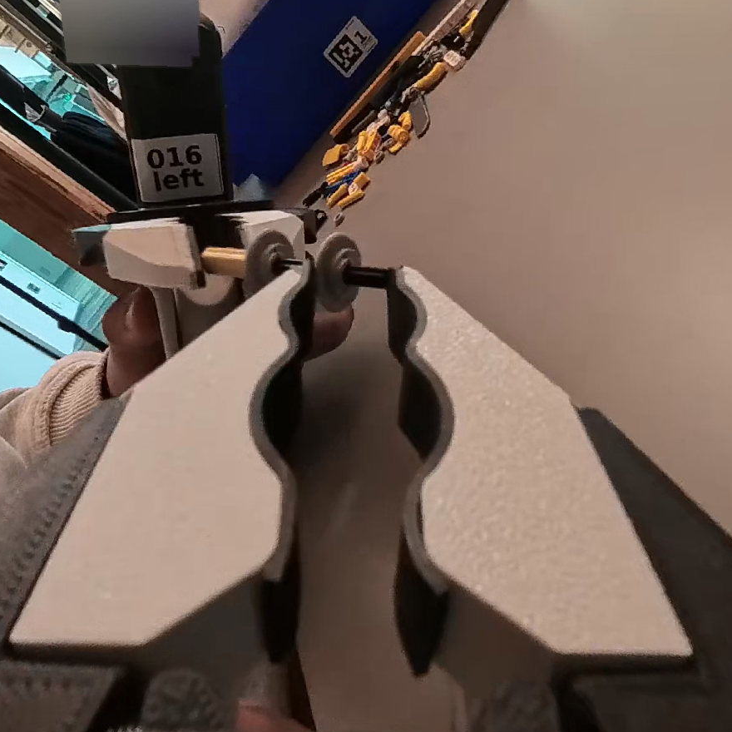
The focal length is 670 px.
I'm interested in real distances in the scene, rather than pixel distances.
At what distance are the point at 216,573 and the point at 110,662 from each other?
1.3 centimetres

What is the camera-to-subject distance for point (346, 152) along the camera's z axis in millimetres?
489

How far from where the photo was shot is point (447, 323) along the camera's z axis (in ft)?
0.367

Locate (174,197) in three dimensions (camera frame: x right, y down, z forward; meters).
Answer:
(-0.091, -0.081, 0.312)

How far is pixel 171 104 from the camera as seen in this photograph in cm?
28.8

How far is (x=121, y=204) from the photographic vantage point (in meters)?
0.892

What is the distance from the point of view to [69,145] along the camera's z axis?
160.2 cm

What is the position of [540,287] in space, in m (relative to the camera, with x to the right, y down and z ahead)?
(0.061, -0.029, 0.235)

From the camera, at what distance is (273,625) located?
0.075m

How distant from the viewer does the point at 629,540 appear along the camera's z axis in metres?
0.076

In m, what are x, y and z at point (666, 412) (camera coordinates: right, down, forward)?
(0.075, 0.011, 0.169)

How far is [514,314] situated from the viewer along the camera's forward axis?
237mm

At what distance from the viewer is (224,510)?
78 millimetres
